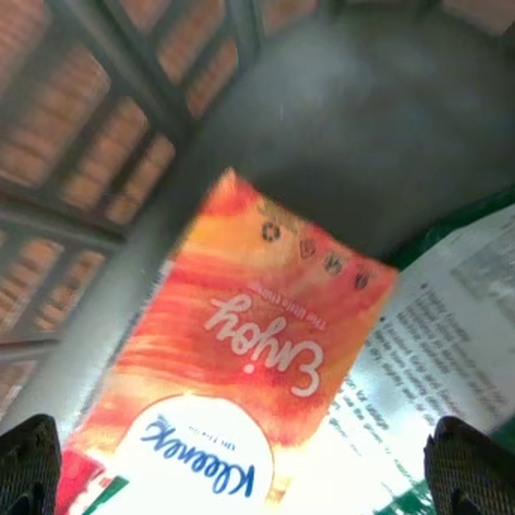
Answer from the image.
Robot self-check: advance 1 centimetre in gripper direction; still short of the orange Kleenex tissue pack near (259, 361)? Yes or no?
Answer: Yes
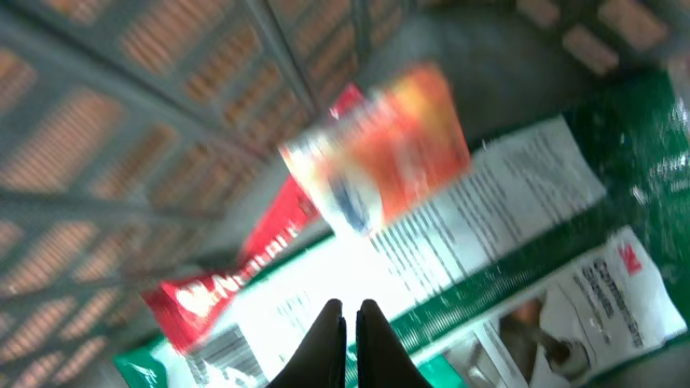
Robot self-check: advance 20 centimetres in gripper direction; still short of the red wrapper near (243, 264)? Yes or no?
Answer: No
